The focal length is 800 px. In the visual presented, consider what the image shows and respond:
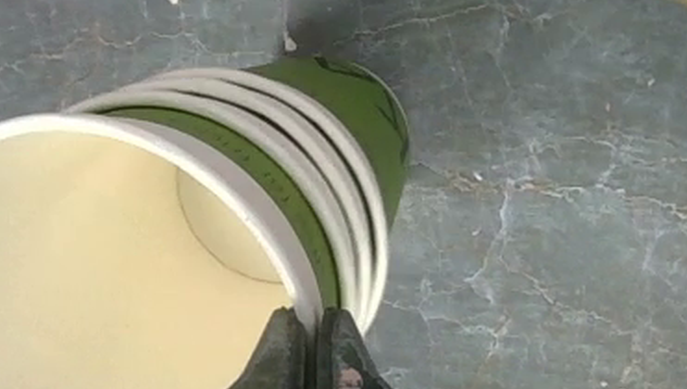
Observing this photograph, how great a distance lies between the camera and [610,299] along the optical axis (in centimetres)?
30.1

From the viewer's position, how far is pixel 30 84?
334 millimetres

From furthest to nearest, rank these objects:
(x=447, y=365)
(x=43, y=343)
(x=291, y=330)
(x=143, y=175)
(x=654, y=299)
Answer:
(x=447, y=365) → (x=654, y=299) → (x=143, y=175) → (x=43, y=343) → (x=291, y=330)

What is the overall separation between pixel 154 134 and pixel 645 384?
241 millimetres

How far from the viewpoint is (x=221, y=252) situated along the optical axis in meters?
0.218

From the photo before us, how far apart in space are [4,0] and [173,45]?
0.075m

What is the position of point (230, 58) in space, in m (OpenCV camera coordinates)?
(-0.043, -0.052, 0.308)

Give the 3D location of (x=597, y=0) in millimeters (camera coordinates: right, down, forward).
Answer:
(84, -64, 270)

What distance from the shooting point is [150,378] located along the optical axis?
7.49 inches

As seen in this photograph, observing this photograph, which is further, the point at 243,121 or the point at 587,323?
the point at 587,323

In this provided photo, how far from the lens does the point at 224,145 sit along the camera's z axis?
14.6 centimetres

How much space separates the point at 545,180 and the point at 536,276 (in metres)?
0.038

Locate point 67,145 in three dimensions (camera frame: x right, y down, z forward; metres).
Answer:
(-0.059, -0.010, 0.170)

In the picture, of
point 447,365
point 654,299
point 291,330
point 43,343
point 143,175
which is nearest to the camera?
point 291,330

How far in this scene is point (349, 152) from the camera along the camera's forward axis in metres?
0.186

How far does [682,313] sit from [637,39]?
102mm

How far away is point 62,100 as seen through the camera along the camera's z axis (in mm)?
333

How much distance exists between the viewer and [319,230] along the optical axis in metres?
0.153

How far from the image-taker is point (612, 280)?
0.979 ft

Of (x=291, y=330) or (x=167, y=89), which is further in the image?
(x=167, y=89)

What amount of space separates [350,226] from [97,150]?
0.061 m

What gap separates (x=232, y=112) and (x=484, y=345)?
194 mm
